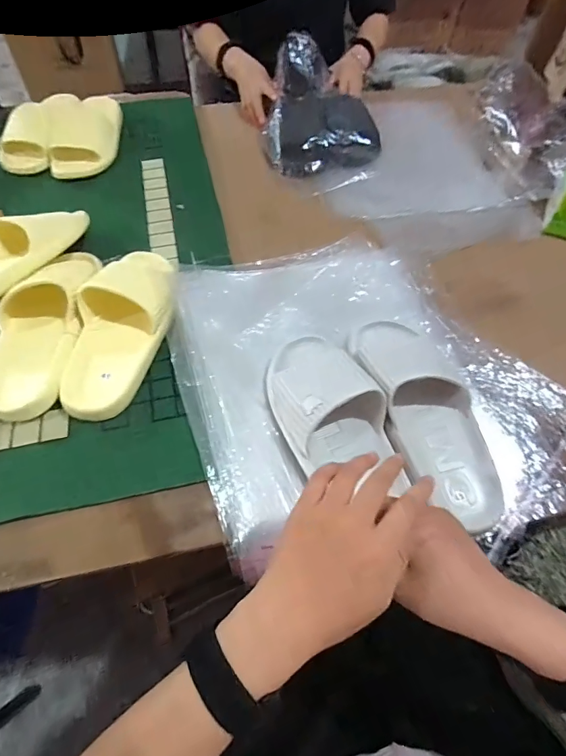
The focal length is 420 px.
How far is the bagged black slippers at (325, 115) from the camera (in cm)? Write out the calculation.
Opposite edges: (304, 32), (304, 177)
Actual span across the view ≈ 27.7 cm
Span in pixels = 177 - 32 = 145 px
Depth = focal length * actual span / span in pixels = 420 * 27.7 / 145 = 80.2 cm
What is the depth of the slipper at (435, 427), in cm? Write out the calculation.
Opposite edges: (387, 322), (482, 533)
Actual span across the view ≈ 26.0 cm
Span in pixels = sqrt((482 - 387)^2 + (533 - 322)^2) = 231 px
Depth = focal length * actual span / span in pixels = 420 * 26.0 / 231 = 47.3 cm
